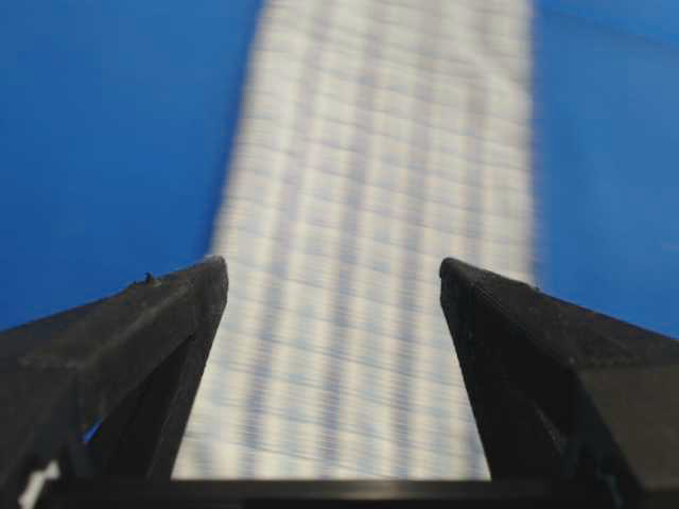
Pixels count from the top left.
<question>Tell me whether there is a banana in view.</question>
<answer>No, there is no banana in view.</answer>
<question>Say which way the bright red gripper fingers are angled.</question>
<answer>The gripper fingers are black, not red, and they angle inward toward each other.</answer>
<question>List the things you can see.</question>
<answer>A striped cloth, a blue surface and two black gripper fingers.</answer>
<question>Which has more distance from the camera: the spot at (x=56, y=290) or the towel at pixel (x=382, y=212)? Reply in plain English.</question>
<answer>The towel at pixel (x=382, y=212).</answer>
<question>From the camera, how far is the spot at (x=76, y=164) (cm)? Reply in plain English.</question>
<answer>Close to 26.7 cm.</answer>
